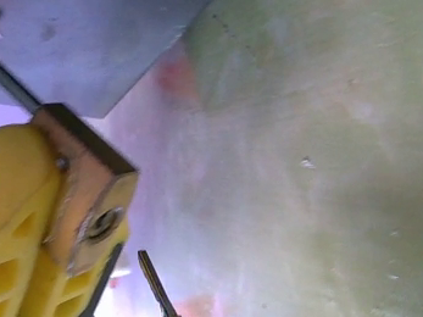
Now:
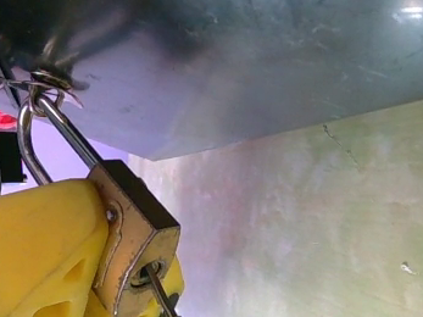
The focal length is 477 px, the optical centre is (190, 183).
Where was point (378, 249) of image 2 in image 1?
[280, 149]
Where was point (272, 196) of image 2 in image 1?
[186, 120]
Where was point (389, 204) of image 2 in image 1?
[288, 95]
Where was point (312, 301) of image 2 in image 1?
[226, 224]
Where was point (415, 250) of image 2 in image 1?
[314, 141]
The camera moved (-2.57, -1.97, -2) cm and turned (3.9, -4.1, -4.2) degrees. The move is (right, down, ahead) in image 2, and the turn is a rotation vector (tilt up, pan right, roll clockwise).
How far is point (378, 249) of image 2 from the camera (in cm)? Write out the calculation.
Same point in image 1: (280, 149)
Lens distortion: small
With the camera's turn undone = (280, 149) rotated by (-3.9, 4.1, 4.2) degrees = (317, 189)
Disparity in x = 317 − 378 = -61 px
Pixels from centre = 317 − 190 = 127 px
Depth = (focal length × move right − pixels from centre × move ahead) / disparity = (477 × (-2.57) − 127 × (-2)) / (-61) = (-1225.89 − (-254)) / (-61) = -971.89 / (-61) = 15.9 cm
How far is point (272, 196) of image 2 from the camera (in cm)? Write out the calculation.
Same point in image 1: (186, 120)
Lens distortion: small
With the camera's turn undone = (186, 120) rotated by (-3.9, 4.1, 4.2) degrees = (223, 154)
Disparity in x = 223 − 272 = -49 px
Pixels from centre = 223 − 190 = 33 px
Depth = (focal length × move right − pixels from centre × move ahead) / disparity = (477 × (-2.57) − 33 × (-2)) / (-49) = (-1225.89 − (-66)) / (-49) = -1159.89 / (-49) = 23.7 cm
